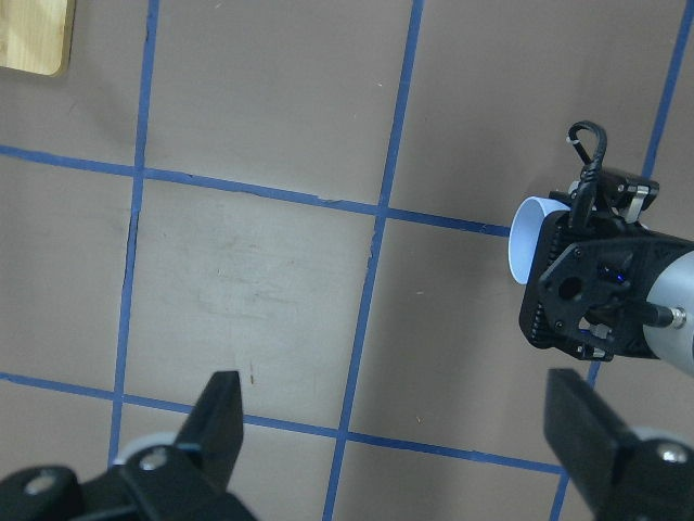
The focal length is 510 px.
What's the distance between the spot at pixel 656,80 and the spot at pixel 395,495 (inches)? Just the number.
18.9

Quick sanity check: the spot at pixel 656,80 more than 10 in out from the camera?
Yes

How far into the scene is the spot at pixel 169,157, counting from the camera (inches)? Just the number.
19.1

